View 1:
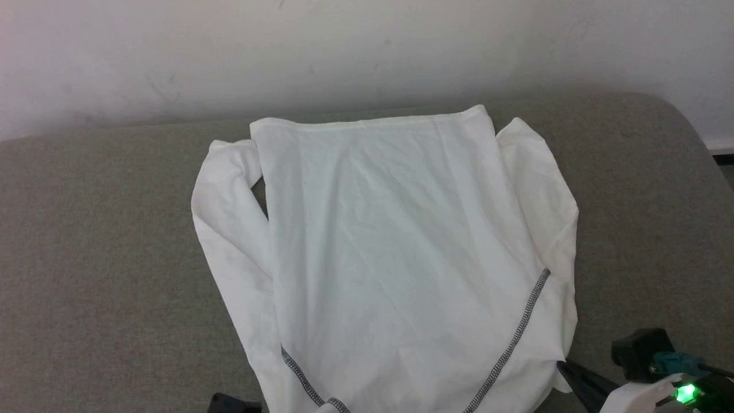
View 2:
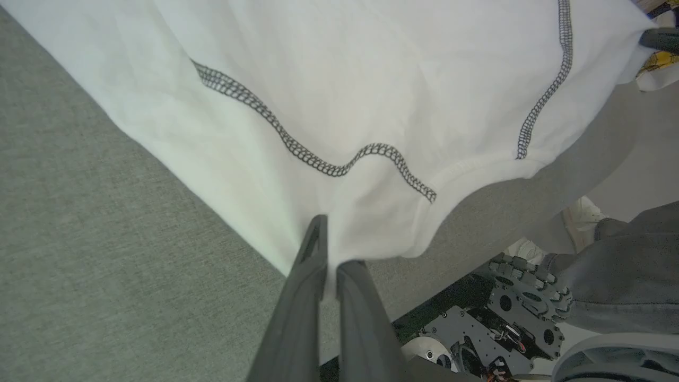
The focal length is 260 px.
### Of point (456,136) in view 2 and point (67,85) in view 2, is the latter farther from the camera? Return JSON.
{"answer": false}

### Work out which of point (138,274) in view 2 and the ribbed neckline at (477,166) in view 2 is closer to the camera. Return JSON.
{"answer": "point (138,274) in view 2"}

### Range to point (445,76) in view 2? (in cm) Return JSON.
{"answer_cm": 18.6}

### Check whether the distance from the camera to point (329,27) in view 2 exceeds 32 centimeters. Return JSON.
{"answer": false}

